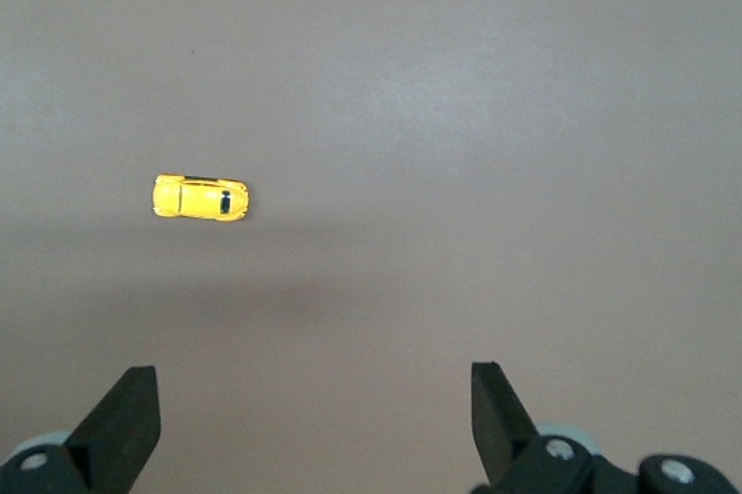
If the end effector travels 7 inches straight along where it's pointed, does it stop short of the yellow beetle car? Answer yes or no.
Yes
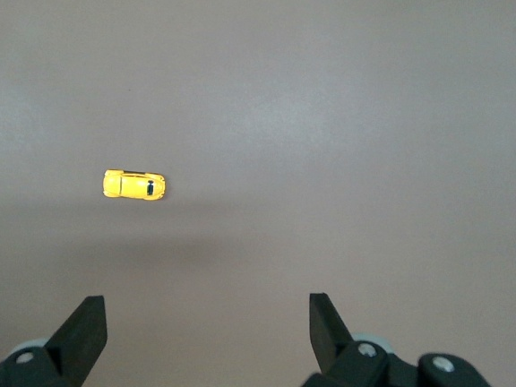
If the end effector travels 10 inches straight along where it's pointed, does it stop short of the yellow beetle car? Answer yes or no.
Yes
